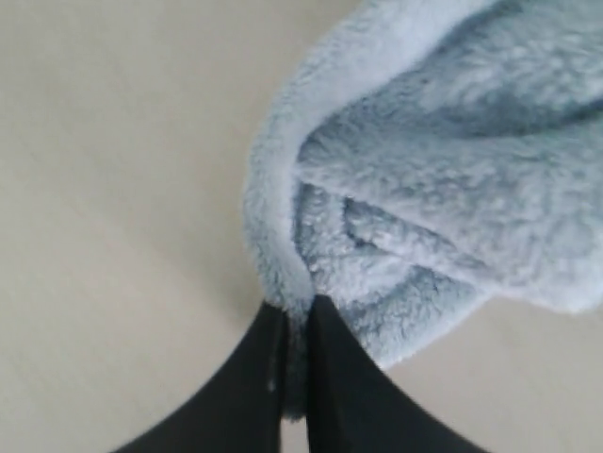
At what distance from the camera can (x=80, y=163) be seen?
5.68 inches

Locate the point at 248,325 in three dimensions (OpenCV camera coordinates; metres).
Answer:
(-0.015, 0.034, 0.133)

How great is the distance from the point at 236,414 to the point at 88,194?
9.8cm

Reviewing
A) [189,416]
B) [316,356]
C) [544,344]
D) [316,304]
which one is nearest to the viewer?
[189,416]

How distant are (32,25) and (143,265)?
3.56 inches

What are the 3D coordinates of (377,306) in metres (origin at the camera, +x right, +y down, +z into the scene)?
(0.020, 0.026, 0.121)

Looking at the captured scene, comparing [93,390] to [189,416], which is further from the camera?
[93,390]

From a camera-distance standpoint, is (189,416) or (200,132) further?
(200,132)

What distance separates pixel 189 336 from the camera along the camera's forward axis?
0.132 meters

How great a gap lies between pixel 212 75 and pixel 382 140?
0.214 ft

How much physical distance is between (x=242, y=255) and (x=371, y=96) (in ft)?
0.191

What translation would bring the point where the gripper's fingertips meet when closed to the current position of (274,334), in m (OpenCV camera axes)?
(-0.005, -0.006, -0.026)

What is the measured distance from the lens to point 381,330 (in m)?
0.119

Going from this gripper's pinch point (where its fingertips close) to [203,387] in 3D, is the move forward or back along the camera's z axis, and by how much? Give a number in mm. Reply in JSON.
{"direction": "back", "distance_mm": 44}

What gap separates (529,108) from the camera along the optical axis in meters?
0.114

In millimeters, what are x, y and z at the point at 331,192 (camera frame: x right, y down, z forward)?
(8, -3, 119)

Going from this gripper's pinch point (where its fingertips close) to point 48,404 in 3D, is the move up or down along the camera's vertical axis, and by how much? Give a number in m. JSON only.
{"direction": "down", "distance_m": 0.022}

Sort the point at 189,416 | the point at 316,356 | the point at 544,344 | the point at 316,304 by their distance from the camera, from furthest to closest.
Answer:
the point at 544,344
the point at 316,304
the point at 316,356
the point at 189,416

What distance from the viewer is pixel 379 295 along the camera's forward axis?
12.1cm

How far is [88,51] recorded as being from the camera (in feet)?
0.503

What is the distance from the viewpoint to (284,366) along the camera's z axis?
9.4cm

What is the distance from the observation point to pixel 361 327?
0.393 ft

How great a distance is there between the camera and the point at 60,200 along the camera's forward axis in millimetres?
141

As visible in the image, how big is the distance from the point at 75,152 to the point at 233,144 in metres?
0.049

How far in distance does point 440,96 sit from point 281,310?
6.6cm

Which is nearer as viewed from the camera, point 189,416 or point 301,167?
point 189,416

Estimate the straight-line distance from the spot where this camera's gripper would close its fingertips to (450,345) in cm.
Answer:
4.5
